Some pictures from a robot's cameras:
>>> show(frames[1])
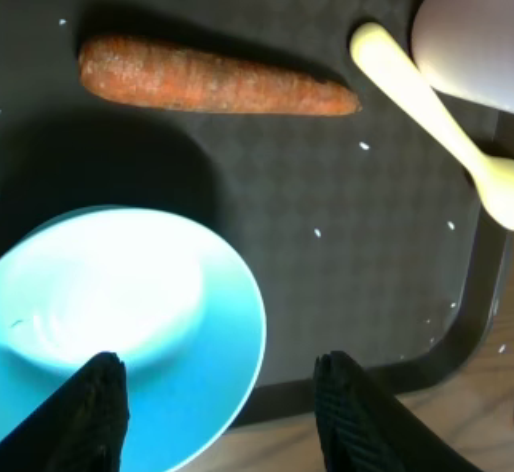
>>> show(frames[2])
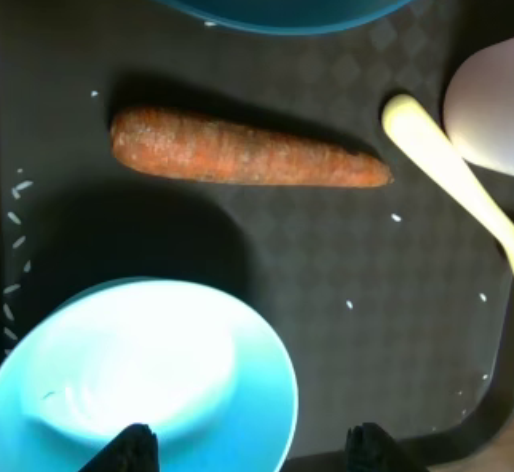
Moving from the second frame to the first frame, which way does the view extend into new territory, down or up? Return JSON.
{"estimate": "down"}

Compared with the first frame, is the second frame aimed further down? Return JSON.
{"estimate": "no"}

